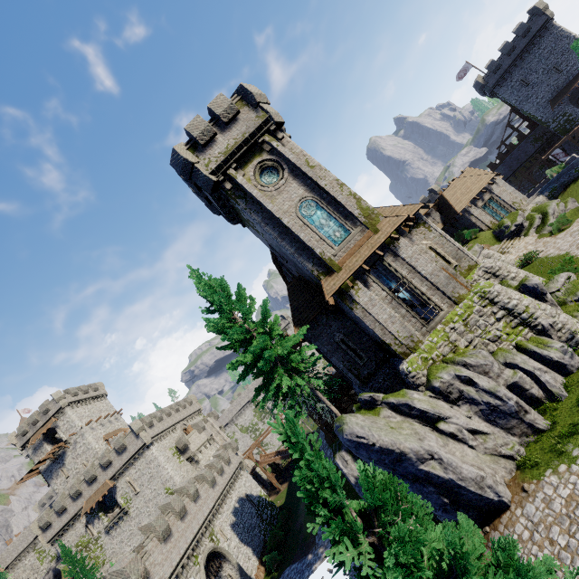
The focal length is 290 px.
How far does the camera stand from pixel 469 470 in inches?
475

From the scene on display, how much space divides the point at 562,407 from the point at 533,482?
3597 mm

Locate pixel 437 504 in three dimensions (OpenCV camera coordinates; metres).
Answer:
(6.59, 9.58, 12.91)

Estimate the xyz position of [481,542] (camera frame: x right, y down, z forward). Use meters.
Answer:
(4.47, 5.88, 6.73)

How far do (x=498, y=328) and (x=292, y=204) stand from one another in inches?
546

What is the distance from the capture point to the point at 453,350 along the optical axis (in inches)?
626

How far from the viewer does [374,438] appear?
45.4ft

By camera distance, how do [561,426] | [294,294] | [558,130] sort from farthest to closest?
1. [558,130]
2. [294,294]
3. [561,426]

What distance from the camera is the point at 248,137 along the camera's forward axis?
63.6ft

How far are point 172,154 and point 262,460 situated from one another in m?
48.9

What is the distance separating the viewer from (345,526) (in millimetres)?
5660

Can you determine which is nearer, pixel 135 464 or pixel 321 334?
pixel 321 334

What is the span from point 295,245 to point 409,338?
8831 mm

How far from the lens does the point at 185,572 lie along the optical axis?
23.7 meters

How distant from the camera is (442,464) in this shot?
12.4 meters

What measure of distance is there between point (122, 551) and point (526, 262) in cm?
6140

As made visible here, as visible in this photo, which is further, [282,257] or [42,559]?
[42,559]

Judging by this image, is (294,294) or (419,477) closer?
(419,477)

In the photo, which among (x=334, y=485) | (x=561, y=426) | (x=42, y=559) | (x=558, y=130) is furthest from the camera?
(x=42, y=559)

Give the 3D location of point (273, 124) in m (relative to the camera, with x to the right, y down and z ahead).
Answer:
(-1.07, -11.15, 19.55)

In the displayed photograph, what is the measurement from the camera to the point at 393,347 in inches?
662

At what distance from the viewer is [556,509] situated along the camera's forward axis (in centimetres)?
1023

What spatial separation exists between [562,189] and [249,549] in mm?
54535
